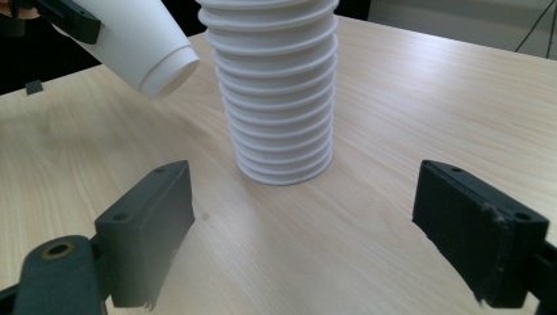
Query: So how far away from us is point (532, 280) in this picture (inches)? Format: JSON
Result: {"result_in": 2.5}
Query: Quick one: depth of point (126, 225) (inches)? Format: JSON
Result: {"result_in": 2.4}
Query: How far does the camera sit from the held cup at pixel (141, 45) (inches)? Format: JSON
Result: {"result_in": 8.8}
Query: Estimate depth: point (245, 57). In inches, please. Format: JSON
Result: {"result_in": 6.6}
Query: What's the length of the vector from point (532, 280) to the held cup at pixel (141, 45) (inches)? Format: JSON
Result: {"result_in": 10.1}
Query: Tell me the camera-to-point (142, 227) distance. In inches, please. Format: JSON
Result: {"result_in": 2.5}
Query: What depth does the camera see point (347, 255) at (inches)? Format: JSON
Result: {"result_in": 7.1}
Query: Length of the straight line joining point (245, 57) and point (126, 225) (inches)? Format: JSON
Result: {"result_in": 5.1}
